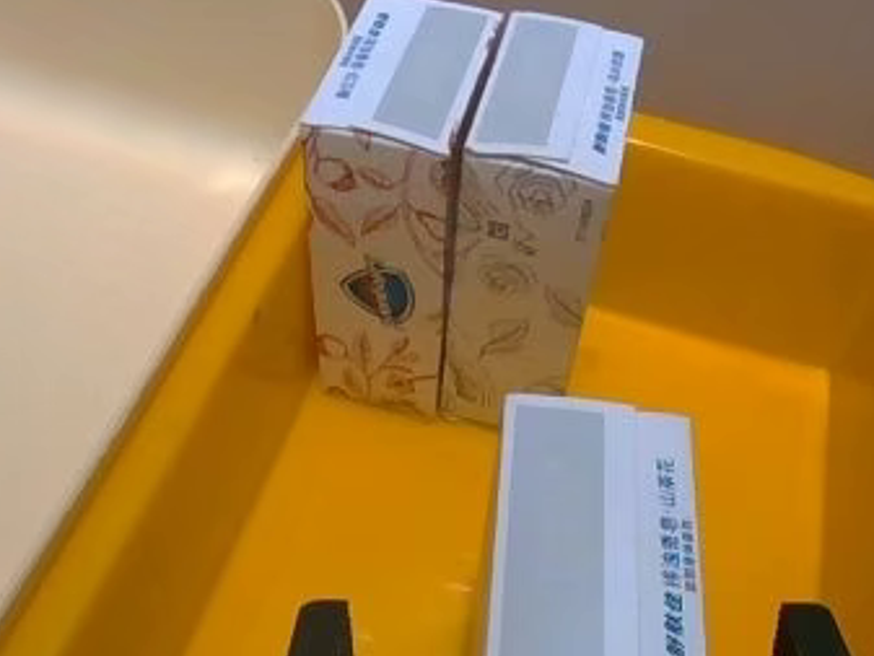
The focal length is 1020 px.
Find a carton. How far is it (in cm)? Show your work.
Position in the image: (385, 123)
Opposite edges: (306, 185), (449, 209)
Size in the image = √((449 − 306)² + (209 − 185)²) = 145 px
Real size ≈ 3.5 cm
Distance = focal length × real size / size in the image = 1020 × 3.5 / 145 = 24.6 cm
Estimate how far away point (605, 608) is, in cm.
16.1
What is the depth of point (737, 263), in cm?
31.3
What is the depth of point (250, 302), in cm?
23.5
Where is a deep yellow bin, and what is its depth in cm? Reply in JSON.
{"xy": [776, 291], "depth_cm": 31.7}
